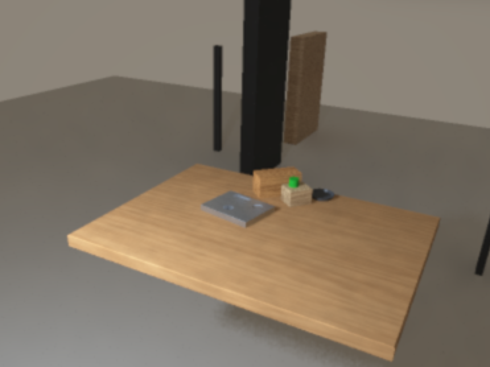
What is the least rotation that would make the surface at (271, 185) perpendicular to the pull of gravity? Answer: about 90 deg
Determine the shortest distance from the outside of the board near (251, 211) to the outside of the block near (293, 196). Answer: about 47 mm
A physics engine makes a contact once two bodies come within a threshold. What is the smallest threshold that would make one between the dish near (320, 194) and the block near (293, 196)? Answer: about 15 mm
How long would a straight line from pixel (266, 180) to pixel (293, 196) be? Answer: about 87 mm
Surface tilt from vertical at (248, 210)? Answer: about 88 deg
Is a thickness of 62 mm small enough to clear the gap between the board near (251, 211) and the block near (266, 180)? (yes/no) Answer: no
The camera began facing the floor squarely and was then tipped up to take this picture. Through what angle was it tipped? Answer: about 67 deg
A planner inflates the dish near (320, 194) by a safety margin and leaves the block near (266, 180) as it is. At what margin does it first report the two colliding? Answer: about 24 mm
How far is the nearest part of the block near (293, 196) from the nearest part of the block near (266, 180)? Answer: about 15 mm
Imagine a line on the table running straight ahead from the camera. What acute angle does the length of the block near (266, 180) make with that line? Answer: about 70 deg
